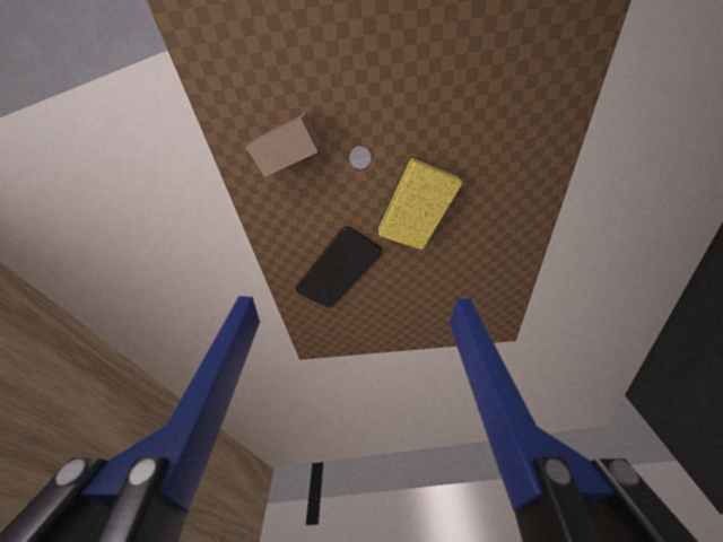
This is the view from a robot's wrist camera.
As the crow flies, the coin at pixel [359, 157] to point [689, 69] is 14 inches.
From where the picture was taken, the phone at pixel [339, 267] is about 16 inches away.
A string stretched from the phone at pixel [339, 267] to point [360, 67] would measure 10 inches.
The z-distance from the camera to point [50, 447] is 16 inches.
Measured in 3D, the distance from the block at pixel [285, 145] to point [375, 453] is 36 inches.
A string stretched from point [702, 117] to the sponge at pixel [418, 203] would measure 13 inches.
